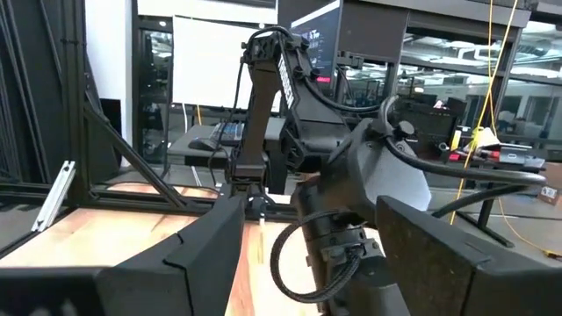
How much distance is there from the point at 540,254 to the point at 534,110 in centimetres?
223.6

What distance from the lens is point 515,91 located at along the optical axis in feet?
12.160

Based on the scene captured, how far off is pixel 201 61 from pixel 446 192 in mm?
3238

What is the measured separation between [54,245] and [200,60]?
8.330ft

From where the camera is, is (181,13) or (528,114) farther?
(528,114)

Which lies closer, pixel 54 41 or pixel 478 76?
pixel 54 41

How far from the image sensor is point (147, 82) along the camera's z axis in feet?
10.848

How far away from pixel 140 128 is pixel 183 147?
2.832m

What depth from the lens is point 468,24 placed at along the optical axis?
3488 millimetres

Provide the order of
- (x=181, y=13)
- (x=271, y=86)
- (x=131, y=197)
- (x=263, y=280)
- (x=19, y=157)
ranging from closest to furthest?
(x=263, y=280), (x=271, y=86), (x=131, y=197), (x=19, y=157), (x=181, y=13)

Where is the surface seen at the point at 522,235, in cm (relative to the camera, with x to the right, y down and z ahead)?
(236.9, 78.2, 281.0)

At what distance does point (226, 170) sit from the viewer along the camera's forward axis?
694 millimetres

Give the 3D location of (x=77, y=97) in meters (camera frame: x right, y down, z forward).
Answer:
(-0.427, -0.123, 0.574)

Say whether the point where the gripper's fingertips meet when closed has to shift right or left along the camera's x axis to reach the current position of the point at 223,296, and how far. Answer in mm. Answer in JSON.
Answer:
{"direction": "left", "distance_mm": 28}

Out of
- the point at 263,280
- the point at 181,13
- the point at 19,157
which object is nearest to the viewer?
the point at 263,280

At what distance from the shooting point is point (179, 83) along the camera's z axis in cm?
278.1

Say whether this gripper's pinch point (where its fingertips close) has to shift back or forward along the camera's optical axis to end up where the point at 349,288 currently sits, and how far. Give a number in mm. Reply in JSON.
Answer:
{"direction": "forward", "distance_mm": 124}

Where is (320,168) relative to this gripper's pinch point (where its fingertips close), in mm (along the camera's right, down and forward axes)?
(22, -8, 165)

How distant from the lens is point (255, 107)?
541 mm

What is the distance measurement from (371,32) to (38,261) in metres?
3.654

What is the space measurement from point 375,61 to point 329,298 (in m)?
3.626

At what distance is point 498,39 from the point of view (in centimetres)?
356.8

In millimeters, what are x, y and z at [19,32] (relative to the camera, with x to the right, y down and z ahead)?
(-2008, -941, 2115)

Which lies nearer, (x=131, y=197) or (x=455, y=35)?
(x=131, y=197)

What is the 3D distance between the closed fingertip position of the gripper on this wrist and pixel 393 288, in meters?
0.157

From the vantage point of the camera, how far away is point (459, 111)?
2.263m

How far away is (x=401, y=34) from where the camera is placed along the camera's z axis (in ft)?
11.168
